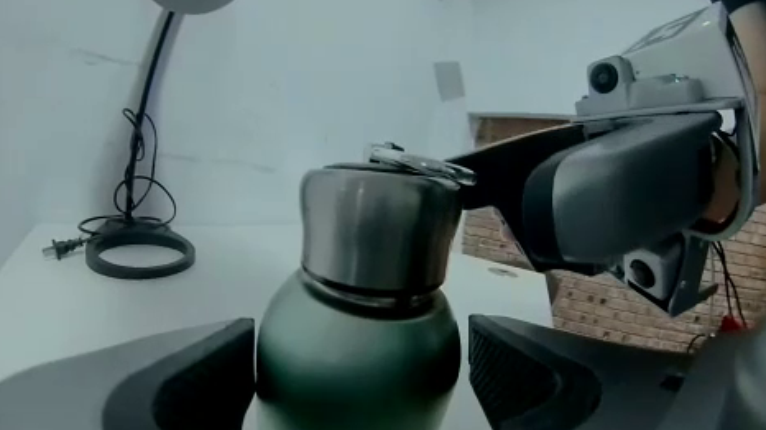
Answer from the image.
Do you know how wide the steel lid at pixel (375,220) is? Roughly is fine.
about 0.05 m
